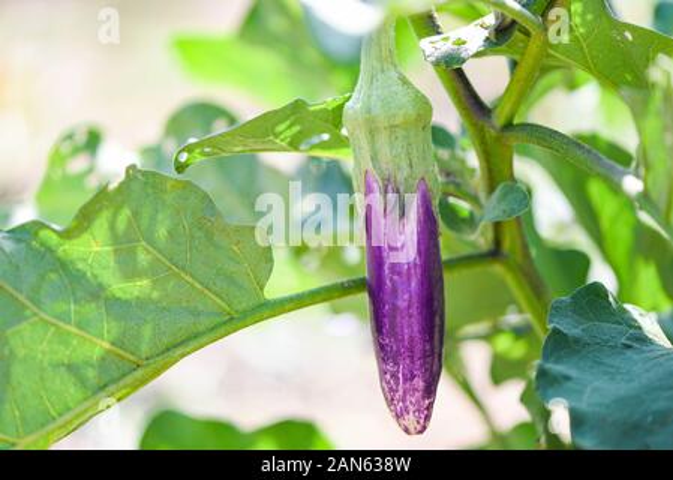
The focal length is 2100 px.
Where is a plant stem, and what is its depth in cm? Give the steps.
Location: (496, 173)
Edges: (433, 14), (541, 335)
Apparent span = √((541 - 433)² + (335 - 14)²) = 339 px
Actual span ≈ 14.1 cm
Depth = focal length · actual span / apparent span = 2100 · 14.1 / 339 = 87.3 cm
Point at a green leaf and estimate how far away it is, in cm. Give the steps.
Location: (228, 435)
Edges: (144, 432), (330, 443)
Apparent span = √((330 - 144)² + (443 - 432)²) = 186 px
Actual span ≈ 9.5 cm
Depth = focal length · actual span / apparent span = 2100 · 9.5 / 186 = 107.3 cm
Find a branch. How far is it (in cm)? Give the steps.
Location: (522, 80)
Edges: (499, 125), (544, 33)
Apparent span = √((544 - 499)² + (125 - 33)²) = 102 px
Actual span ≈ 4.1 cm
Depth = focal length · actual span / apparent span = 2100 · 4.1 / 102 = 84.4 cm
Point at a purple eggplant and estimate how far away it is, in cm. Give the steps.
Location: (406, 300)
Edges: (391, 183), (415, 432)
Apparent span = √((415 - 391)² + (432 - 183)²) = 250 px
Actual span ≈ 9.5 cm
Depth = focal length · actual span / apparent span = 2100 · 9.5 / 250 = 79.8 cm
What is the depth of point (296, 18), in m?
1.276
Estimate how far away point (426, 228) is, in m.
0.802
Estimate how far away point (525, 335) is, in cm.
110.6
